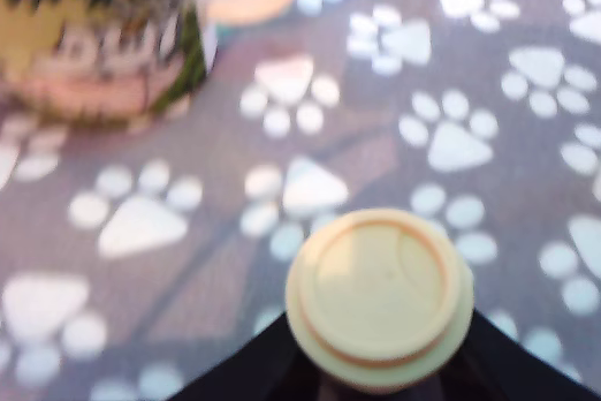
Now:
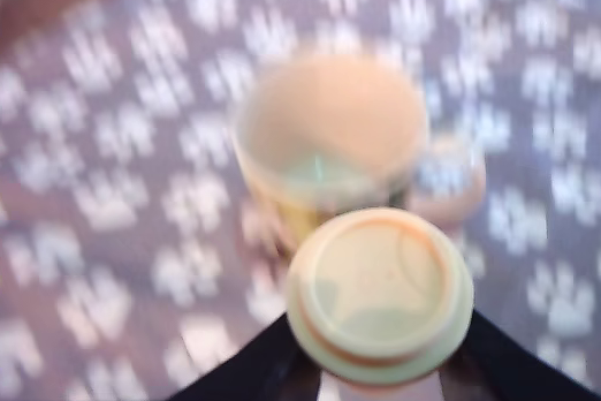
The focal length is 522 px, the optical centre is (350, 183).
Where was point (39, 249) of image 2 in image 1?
out of view
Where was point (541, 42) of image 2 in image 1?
out of view
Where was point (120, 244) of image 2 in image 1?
out of view
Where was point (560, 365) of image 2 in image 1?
[447, 213]
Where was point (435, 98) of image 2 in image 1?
out of view
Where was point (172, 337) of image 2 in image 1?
out of view
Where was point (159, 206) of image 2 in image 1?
out of view
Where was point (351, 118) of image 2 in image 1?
out of view
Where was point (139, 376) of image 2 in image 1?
out of view
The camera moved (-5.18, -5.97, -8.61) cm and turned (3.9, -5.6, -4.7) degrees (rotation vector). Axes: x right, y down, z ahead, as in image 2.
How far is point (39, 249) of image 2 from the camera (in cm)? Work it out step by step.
Match in image 1: out of view, so can't triangulate
Estimated depth ~ 26.4 cm
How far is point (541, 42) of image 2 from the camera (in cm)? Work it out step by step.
Match in image 1: out of view, so can't triangulate
Estimated depth ~ 35.4 cm
